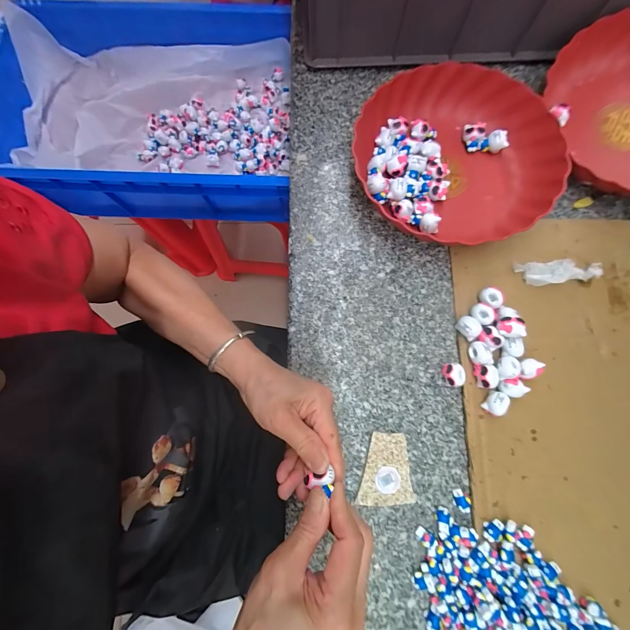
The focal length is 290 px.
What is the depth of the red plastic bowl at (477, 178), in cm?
36.9
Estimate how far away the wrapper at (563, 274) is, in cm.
34.8
